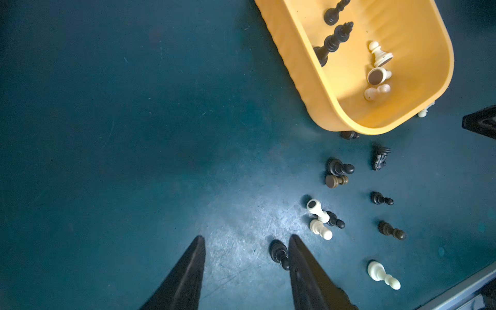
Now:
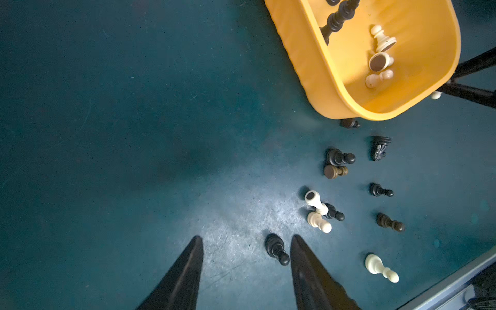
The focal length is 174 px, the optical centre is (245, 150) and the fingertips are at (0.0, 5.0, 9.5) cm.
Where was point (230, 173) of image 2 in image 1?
[236, 183]
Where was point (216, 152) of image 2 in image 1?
[223, 164]
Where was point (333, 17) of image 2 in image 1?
[330, 39]
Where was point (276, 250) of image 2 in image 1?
[280, 256]
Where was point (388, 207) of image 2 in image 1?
[389, 216]
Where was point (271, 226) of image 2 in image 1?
[275, 232]
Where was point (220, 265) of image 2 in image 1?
[227, 268]
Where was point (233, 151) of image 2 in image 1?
[239, 163]
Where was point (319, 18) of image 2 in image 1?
[316, 39]
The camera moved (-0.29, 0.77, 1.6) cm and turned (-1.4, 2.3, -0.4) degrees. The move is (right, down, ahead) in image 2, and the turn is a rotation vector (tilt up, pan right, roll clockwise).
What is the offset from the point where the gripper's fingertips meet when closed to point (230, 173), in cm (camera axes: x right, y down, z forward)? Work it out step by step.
In image 1: (236, 183)
Lens distortion: small
With the camera's turn undone = (236, 183) rotated by (1.4, -2.3, 0.4) degrees = (229, 179)
Disparity in y = 179 - 173 = 6 px, too small to triangulate
Depth by eye ≈ 18.9 cm
Right of the camera ≈ -1.6 cm
Down from the camera ≈ 2.3 cm
Offset = (right, down, depth) - fingertips = (-1.6, 2.3, 18.9) - (0.0, 5.0, 9.5) = (-1.6, -2.7, 9.4) cm
Between the fingers? no
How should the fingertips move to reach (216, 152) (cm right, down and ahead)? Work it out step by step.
In image 1: (223, 164)
Lens distortion: small
With the camera's turn undone = (223, 164) rotated by (1.4, -2.3, 0.4) degrees = (216, 160)
Disparity in y = 160 - 152 = 8 px, too small to triangulate
Depth by eye ≈ 18.6 cm
Right of the camera = (x - centre x) * depth / focal length = (216 - 245) * 18.6 / 174 = -3.1 cm
Down from the camera = (y - centre y) * depth / focal length = (152 - 150) * 18.6 / 174 = 0.2 cm
Offset = (right, down, depth) - fingertips = (-3.1, 0.2, 18.6) - (0.0, 5.0, 9.5) = (-3.1, -4.8, 9.1) cm
Between the fingers? no
